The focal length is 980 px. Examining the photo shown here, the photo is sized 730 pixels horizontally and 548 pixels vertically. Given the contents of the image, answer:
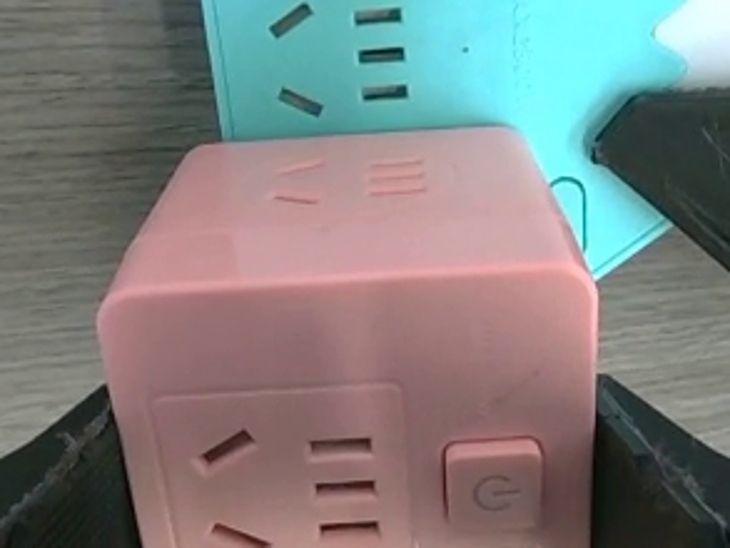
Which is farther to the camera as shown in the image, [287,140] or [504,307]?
[287,140]

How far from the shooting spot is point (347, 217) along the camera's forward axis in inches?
5.03

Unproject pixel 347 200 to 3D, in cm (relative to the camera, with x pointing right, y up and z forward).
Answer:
(-0.2, 1.0, 13.4)

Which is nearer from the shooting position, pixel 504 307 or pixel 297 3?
pixel 504 307

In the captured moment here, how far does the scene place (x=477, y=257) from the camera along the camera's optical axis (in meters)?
0.114

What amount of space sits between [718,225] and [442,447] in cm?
7.0

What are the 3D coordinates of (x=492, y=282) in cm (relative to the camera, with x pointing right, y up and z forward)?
(1.5, -0.1, 11.3)

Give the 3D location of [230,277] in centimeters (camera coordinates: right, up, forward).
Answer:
(-1.5, 0.0, 11.4)

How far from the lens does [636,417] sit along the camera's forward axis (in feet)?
0.407

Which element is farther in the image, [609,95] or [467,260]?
[609,95]

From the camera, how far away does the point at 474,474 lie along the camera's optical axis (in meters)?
0.122

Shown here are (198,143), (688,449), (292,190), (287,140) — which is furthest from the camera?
(198,143)

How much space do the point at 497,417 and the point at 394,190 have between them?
3.5 centimetres

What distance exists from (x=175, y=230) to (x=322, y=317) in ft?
0.085

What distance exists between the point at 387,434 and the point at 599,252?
0.231ft

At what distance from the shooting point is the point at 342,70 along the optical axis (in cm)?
16.0

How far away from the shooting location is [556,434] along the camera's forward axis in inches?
4.74

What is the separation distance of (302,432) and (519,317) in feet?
0.098

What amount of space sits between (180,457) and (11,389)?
90 millimetres

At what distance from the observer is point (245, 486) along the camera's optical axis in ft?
0.403

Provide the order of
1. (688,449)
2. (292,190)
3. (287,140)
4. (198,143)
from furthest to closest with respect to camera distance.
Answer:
(198,143)
(287,140)
(292,190)
(688,449)

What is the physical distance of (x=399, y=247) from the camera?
118mm

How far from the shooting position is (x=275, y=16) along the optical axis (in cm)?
15.7
